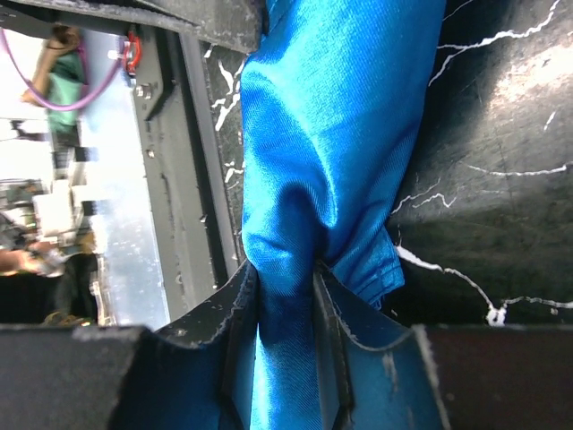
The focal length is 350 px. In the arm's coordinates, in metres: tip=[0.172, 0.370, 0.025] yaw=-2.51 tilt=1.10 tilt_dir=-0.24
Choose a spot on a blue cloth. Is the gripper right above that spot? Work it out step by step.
Blue cloth: at (335, 80)
Where the gripper would land: (316, 258)
Error right in the picture: about 0.044 m
Error up in the picture: about 0.063 m
Picture right, in the arm's axes = (cos(yaw), sin(yaw)) = (cos(-2.51), sin(-2.51)) = (-0.807, -0.590)
Picture up, in the arm's axes = (-sin(yaw), cos(yaw)) = (0.590, -0.807)
Move = error right * picture right + error up * picture up = 0.044 * (-0.807, -0.590) + 0.063 * (0.590, -0.807) = (0.002, -0.077) m
Target = tip + move = (0.172, 0.370) + (0.002, -0.077) = (0.174, 0.293) m
Length of the move = sqrt(0.002^2 + (-0.077)^2) = 0.077 m
Lined up (within 0.02 m)? 0.077 >= 0.02, so no
